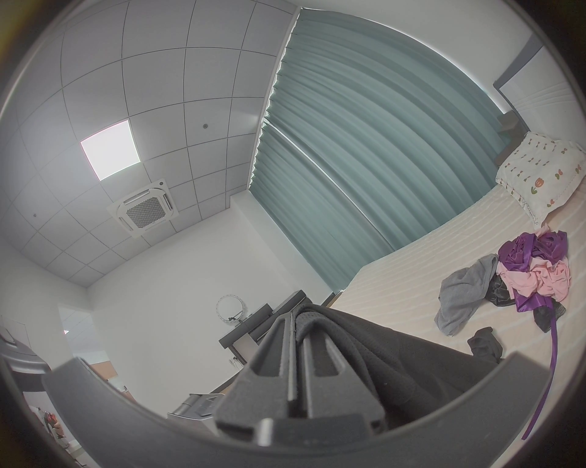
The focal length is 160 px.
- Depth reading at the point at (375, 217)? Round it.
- ~6 feet
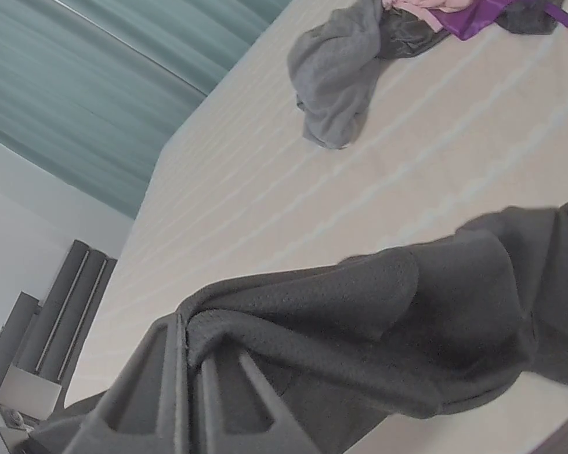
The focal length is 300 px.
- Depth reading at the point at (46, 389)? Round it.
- ~6 feet
